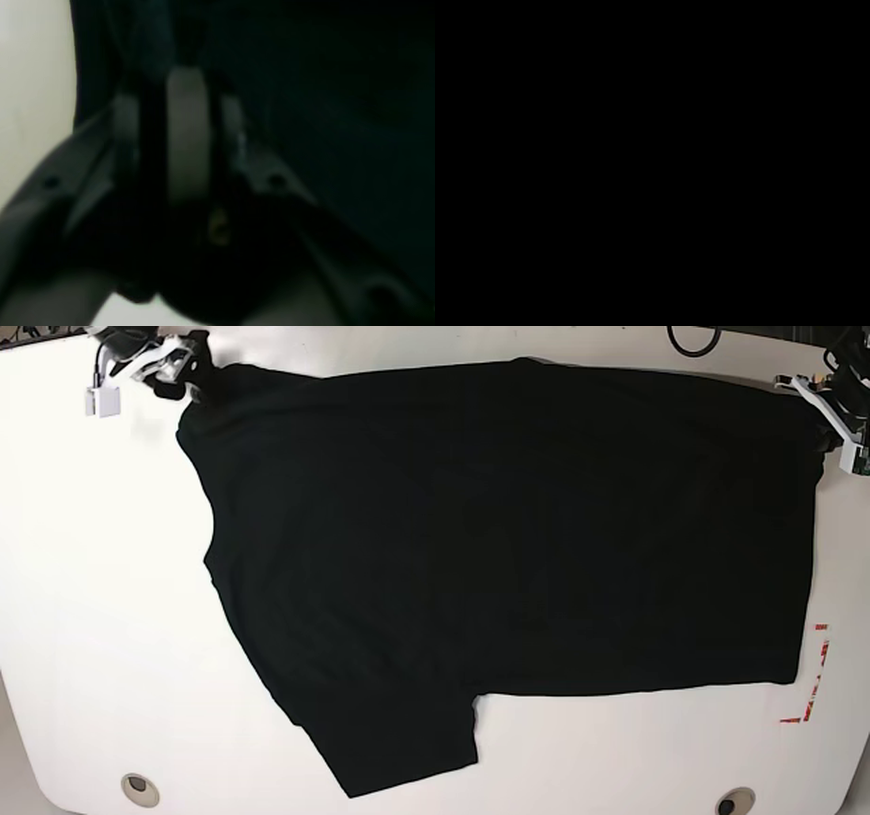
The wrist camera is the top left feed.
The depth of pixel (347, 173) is 7.0in.
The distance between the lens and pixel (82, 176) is 3.4in.
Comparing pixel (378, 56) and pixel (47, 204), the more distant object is pixel (378, 56).
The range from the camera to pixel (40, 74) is 7.7in.
